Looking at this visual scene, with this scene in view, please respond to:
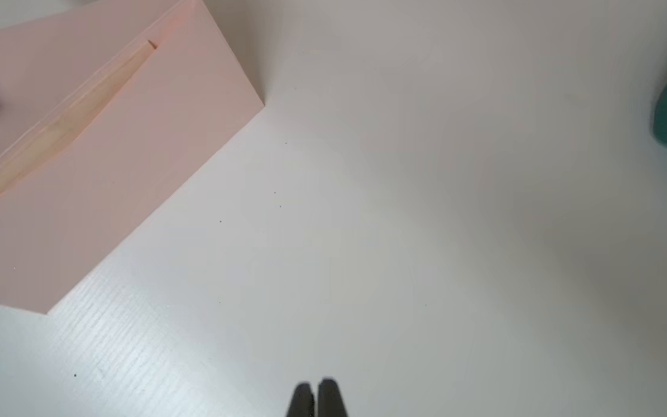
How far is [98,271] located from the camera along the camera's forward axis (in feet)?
0.968

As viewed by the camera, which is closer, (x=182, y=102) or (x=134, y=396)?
(x=182, y=102)

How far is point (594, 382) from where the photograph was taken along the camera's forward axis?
1.024 feet

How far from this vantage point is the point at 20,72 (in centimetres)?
19.1

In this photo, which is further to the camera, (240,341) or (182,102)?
(240,341)

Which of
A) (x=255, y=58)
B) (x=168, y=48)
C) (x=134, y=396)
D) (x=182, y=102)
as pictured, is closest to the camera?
(x=168, y=48)

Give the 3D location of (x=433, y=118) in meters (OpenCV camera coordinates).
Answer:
(0.081, -0.070, 0.329)

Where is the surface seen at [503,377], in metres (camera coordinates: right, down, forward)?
(0.122, 0.113, 0.308)

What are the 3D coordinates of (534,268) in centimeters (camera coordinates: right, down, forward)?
(15.2, 4.1, 31.9)

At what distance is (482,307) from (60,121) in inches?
11.91

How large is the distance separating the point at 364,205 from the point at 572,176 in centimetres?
16.8

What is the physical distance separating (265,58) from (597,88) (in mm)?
276

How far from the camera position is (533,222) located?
0.324 metres

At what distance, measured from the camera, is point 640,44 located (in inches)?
13.80

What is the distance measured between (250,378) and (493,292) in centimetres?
18.9

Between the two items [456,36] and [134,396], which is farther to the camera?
[456,36]

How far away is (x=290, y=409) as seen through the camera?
86mm

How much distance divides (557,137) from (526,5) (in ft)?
0.365

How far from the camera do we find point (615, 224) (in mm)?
328

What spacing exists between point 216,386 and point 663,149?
0.389 m

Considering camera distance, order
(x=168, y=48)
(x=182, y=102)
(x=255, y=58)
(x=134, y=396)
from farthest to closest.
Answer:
(x=255, y=58) > (x=134, y=396) > (x=182, y=102) > (x=168, y=48)

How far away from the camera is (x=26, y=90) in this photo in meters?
0.193

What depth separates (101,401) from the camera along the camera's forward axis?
284 millimetres
